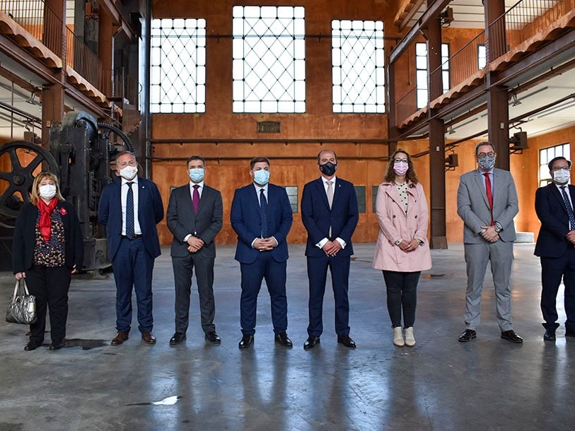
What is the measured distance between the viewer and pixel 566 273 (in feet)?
13.5

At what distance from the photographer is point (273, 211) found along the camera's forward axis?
4.10m

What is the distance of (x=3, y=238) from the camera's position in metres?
10.1

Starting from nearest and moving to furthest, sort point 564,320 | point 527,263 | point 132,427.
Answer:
point 132,427 < point 564,320 < point 527,263

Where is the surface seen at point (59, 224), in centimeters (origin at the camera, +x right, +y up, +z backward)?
(-198, -8, -406)

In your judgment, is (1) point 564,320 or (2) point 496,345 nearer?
(2) point 496,345

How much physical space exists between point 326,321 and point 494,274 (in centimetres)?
180

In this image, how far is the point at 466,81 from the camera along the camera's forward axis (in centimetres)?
1295

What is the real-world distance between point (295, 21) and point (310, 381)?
18717 mm

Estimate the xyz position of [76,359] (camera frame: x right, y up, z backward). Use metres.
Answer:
(-1.67, -1.14, -3.69)

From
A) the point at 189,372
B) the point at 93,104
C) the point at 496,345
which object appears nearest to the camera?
the point at 189,372

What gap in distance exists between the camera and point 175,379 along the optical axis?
317 centimetres

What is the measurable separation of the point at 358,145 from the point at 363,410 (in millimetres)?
17463

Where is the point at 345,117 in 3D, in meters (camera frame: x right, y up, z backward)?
(2.46, 4.14, -19.41)

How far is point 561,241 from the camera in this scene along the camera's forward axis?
4018 millimetres

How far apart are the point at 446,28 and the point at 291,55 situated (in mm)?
6819

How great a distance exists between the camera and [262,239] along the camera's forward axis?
13.0 ft

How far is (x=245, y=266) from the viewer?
13.1ft

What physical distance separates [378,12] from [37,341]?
19269 millimetres

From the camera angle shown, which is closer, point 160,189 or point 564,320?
point 564,320

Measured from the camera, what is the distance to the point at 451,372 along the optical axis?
10.6 ft

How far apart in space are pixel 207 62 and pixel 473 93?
36.1 feet

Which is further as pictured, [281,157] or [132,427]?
[281,157]
